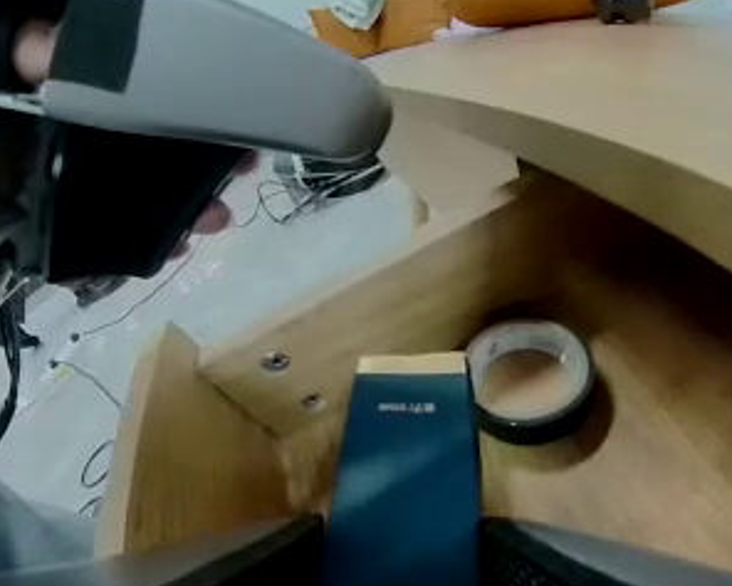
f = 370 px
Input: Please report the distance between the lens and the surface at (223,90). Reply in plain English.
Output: The surface at (223,90) has a depth from the camera of 7 centimeters.
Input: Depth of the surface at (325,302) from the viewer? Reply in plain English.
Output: From where the picture was taken, the surface at (325,302) is about 15 centimeters away.
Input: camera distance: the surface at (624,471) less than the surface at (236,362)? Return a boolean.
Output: True
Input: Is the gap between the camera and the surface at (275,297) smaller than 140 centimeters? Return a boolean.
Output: True
